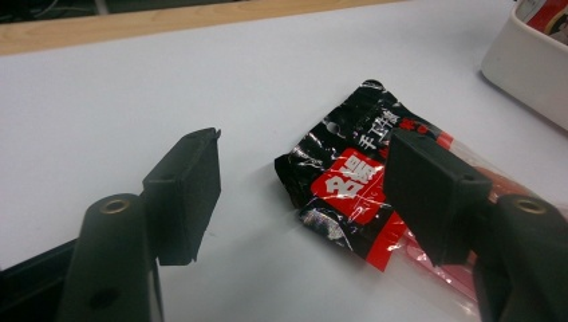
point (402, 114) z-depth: 7 inches.
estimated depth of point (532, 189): 7 inches.
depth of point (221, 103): 7 inches.
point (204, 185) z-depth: 4 inches.
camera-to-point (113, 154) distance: 6 inches.
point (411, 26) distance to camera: 12 inches.
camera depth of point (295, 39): 10 inches.
